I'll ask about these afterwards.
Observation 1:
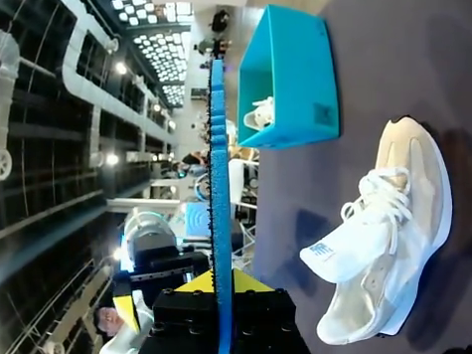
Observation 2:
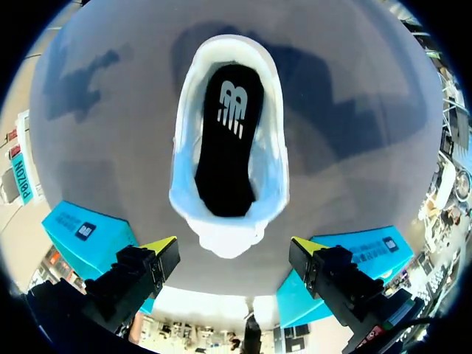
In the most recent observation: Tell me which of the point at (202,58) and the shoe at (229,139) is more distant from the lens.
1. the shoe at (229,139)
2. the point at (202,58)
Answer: 1. the shoe at (229,139)
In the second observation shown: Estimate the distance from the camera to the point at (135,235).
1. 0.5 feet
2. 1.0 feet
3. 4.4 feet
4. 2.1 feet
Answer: 2. 1.0 feet
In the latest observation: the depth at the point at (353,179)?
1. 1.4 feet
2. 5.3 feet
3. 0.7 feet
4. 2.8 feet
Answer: 3. 0.7 feet
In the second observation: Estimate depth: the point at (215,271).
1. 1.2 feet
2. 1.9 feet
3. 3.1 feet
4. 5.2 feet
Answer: 1. 1.2 feet
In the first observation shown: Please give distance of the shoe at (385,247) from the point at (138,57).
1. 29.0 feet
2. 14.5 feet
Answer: 1. 29.0 feet
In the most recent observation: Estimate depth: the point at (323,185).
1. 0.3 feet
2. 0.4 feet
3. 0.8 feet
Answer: 3. 0.8 feet
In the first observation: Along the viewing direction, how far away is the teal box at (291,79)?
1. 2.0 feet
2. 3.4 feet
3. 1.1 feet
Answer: 3. 1.1 feet
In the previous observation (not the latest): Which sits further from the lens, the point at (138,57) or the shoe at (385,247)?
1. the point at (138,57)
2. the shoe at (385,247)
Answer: 1. the point at (138,57)
